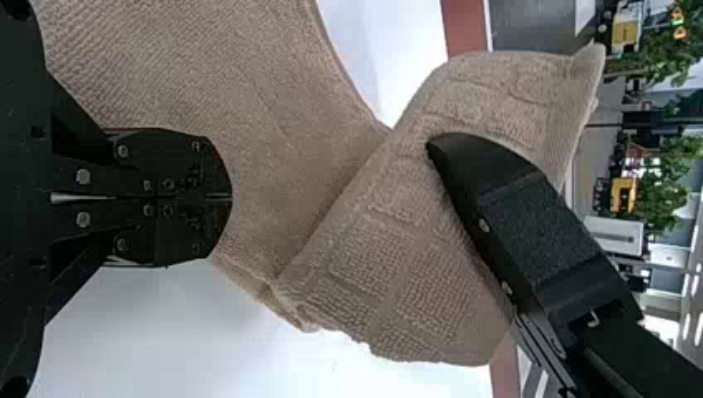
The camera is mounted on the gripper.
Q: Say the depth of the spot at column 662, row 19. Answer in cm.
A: It's 734.2cm away.
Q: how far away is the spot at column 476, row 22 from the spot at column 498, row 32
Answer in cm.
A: About 47.6cm, straight-line.
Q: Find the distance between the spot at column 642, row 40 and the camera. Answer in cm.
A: It's roughly 720.7cm from the lens.
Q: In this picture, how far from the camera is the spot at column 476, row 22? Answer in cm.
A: Roughly 253.5cm.
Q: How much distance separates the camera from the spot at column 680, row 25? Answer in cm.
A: Approximately 707.2cm.
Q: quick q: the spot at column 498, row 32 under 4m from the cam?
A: Yes
